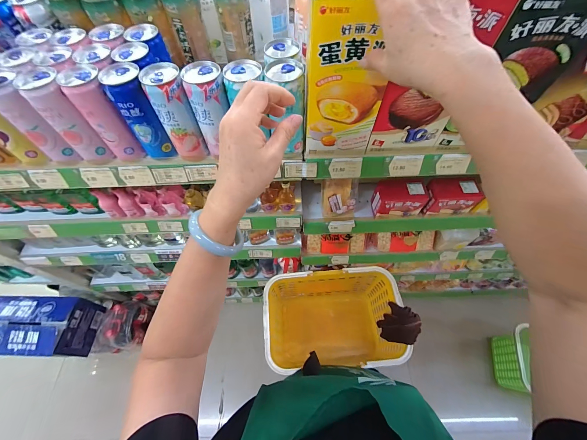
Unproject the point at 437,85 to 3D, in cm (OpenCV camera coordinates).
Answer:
(12.6, -11.8, 22.6)

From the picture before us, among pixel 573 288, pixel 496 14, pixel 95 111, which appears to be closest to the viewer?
pixel 573 288

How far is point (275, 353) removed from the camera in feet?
3.266

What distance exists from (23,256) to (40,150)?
24.39 inches

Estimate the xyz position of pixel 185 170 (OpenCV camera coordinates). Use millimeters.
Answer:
(-198, -91, 476)

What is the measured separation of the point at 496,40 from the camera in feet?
1.013

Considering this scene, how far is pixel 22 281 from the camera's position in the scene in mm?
1072

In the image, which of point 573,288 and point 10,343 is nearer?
point 573,288

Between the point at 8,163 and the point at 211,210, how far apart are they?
480mm

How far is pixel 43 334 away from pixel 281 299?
932 millimetres

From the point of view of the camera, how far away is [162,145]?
448 mm

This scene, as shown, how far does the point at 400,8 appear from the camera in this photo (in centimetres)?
23.1

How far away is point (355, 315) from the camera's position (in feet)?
3.376

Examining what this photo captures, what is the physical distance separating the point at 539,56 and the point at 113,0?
64.9 centimetres

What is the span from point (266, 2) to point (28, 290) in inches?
82.04

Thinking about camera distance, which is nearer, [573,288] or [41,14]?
[573,288]

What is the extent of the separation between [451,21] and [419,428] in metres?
0.374

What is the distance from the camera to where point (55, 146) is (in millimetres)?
442

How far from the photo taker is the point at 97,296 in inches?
50.77

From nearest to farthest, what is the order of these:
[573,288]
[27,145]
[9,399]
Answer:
[573,288] → [27,145] → [9,399]

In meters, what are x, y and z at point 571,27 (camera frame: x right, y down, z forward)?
(0.317, -0.220, 0.296)

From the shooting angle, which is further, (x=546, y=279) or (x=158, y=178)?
(x=158, y=178)

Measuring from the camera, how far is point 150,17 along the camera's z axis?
18.23 inches
